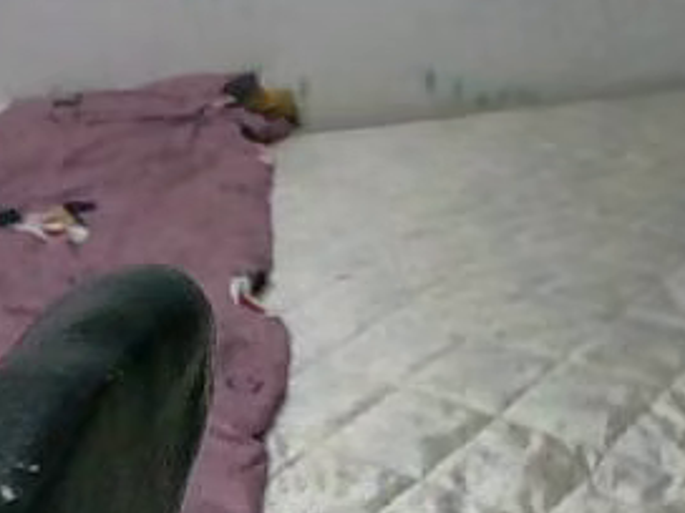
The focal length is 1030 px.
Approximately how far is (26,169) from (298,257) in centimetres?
42.0

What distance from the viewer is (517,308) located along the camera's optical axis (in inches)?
36.57

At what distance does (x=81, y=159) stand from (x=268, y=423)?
2.071 feet

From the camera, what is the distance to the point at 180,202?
1217mm

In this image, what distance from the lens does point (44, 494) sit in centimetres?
6.9

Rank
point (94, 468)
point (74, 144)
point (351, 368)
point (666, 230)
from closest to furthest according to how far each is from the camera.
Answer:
point (94, 468), point (351, 368), point (666, 230), point (74, 144)

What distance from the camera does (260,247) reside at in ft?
3.625

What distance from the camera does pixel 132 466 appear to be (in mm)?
83

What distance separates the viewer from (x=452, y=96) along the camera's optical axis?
148.7 centimetres

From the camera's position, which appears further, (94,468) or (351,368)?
(351,368)

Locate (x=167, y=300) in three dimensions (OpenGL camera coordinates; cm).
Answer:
(-1.5, -0.4, -9.4)

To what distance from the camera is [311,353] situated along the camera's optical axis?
911 millimetres

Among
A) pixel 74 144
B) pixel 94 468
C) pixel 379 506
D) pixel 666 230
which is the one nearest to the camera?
pixel 94 468

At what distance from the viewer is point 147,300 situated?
0.093m

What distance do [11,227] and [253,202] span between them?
26.4 centimetres

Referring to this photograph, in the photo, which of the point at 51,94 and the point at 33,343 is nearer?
the point at 33,343

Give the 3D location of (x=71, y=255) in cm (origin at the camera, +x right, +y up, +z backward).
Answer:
(-27.7, 0.2, -111.0)

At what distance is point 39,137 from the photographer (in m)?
1.373

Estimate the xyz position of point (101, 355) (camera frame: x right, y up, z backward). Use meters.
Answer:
(-0.018, -0.008, -0.082)

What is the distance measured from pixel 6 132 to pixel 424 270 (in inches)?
25.67

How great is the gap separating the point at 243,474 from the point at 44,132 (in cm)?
78.2

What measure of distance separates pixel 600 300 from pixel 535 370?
0.131 m

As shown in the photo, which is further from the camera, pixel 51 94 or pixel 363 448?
pixel 51 94
